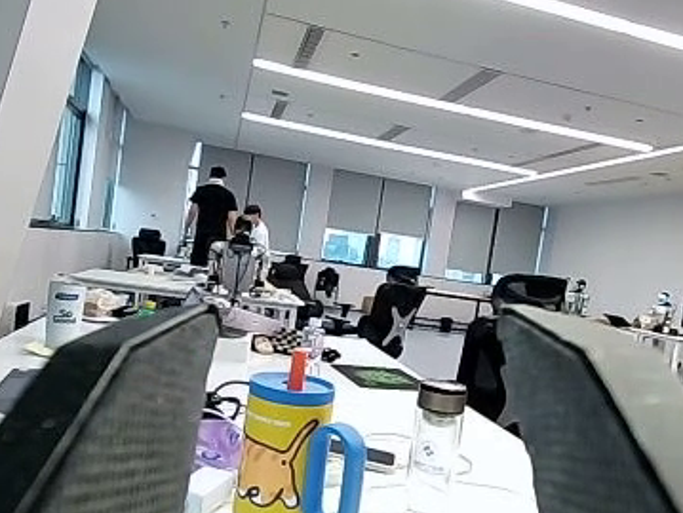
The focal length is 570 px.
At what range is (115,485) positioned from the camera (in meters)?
0.065

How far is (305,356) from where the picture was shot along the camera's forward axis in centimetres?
52.5

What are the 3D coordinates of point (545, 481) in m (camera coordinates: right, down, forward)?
(0.029, 0.032, 0.081)

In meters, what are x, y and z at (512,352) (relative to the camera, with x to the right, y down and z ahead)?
(0.028, 0.016, 0.092)

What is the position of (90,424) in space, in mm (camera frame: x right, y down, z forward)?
(-27, 18, 61)

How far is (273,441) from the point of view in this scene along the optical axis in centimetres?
50.9

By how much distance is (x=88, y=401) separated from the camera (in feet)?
0.206

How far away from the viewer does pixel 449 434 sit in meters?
0.723

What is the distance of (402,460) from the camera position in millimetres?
962

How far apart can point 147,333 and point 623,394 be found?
6.0cm

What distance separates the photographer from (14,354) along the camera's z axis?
129.7 centimetres

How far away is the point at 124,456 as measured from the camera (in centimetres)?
6.8

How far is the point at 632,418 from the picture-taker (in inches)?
2.43
